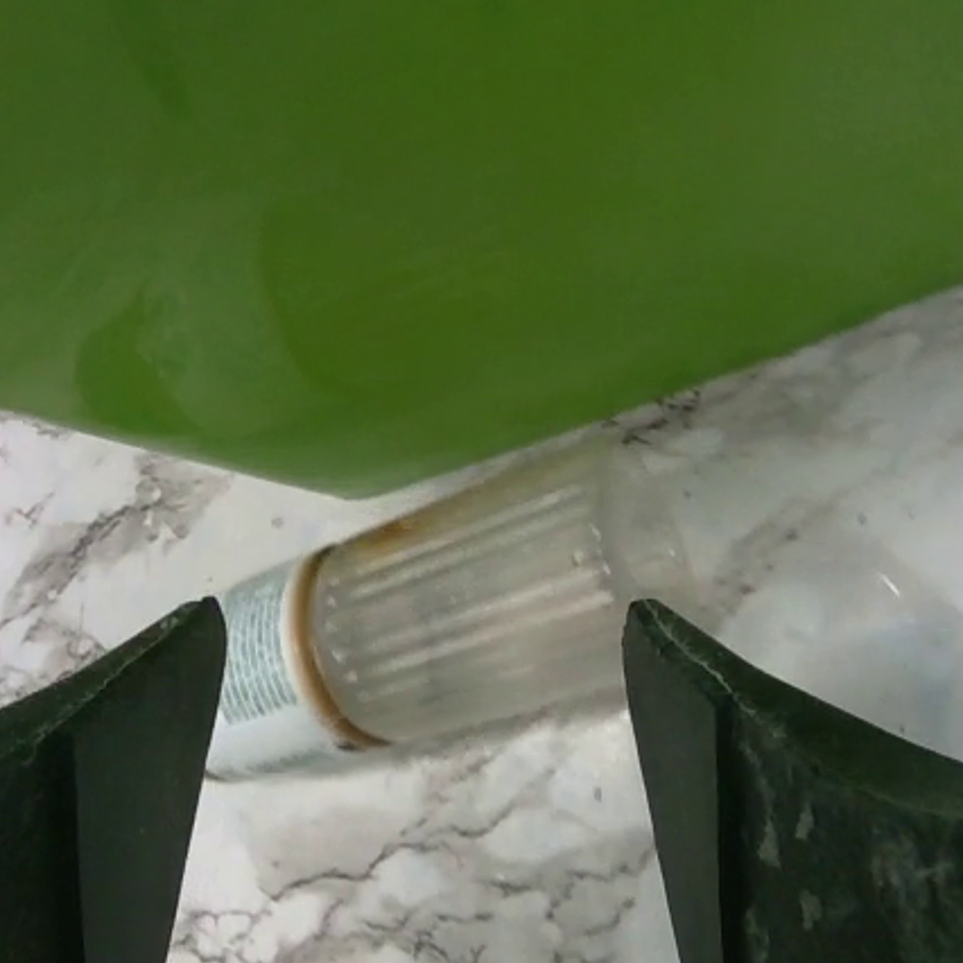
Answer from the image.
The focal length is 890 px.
[request] Trimming the picture from its right side, which would disappear sooner: the bottle near (471, 613) or the marble?
[reply] the marble
[request] Relative to the gripper in the camera image, which side does the marble leave unoccupied, left or right?
[reply] left
